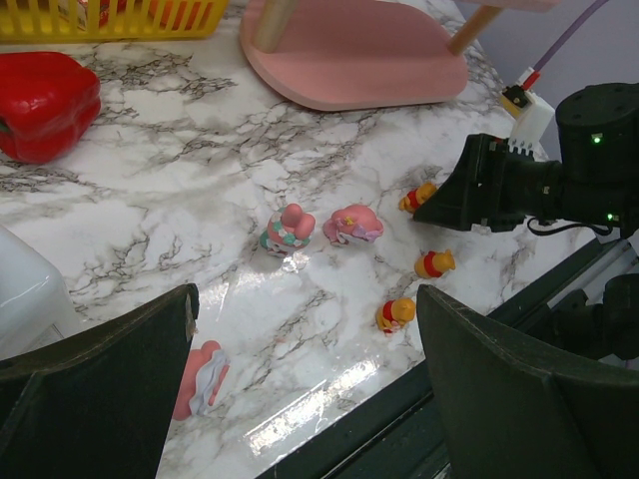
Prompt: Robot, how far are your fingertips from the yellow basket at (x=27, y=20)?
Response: The fingertips are 37.7 cm from the yellow basket.

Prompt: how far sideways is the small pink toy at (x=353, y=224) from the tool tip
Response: Should be 3.8 cm to the right.

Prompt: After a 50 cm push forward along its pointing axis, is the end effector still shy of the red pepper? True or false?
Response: False

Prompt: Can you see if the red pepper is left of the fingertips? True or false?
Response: True

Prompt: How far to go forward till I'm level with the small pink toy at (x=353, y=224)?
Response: 18.6 cm more.

